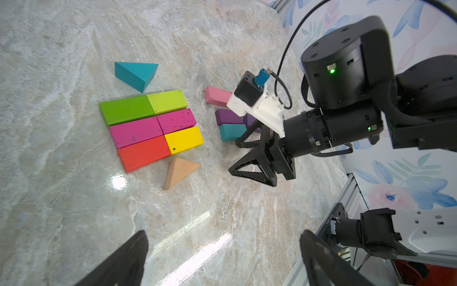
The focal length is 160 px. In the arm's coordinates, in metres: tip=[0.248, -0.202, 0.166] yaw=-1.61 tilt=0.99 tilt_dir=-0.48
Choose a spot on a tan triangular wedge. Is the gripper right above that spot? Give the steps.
Tan triangular wedge: at (179, 170)
Going straight down, the gripper lands at: (161, 224)
Error right in the picture ≈ 0.007 m
Error up in the picture ≈ 0.064 m
Picture right, in the arm's axes = (cos(yaw), sin(yaw)) = (cos(-1.61), sin(-1.61)) = (-0.039, -0.999)
Picture up, in the arm's axes = (-sin(yaw), cos(yaw)) = (0.999, -0.039)
Move = error right × picture right + error up × picture up = 0.007 × (-0.039, -0.999) + 0.064 × (0.999, -0.039) = (0.064, -0.009) m
Target = tip + move = (0.248, -0.202) + (0.064, -0.009) = (0.312, -0.211) m
Length of the move = √(0.064² + (-0.009)²) = 0.065 m
Lined up (within 0.02 m)? 0.065 ≥ 0.02, so no
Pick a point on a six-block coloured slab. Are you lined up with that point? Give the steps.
Six-block coloured slab: at (151, 123)
Going straight down, the gripper lands at: (161, 224)
Error right in the picture ≈ -0.037 m
Error up in the picture ≈ 0.126 m
Picture right, in the arm's axes = (cos(yaw), sin(yaw)) = (cos(-1.61), sin(-1.61)) = (-0.039, -0.999)
Picture up, in the arm's axes = (-sin(yaw), cos(yaw)) = (0.999, -0.039)
Move = error right × picture right + error up × picture up = -0.037 × (-0.039, -0.999) + 0.126 × (0.999, -0.039) = (0.127, 0.032) m
Target = tip + move = (0.248, -0.202) + (0.127, 0.032) = (0.375, -0.170) m
Length of the move = √(0.127² + 0.032²) = 0.131 m
Lined up (within 0.02 m)? 0.131 ≥ 0.02, so no
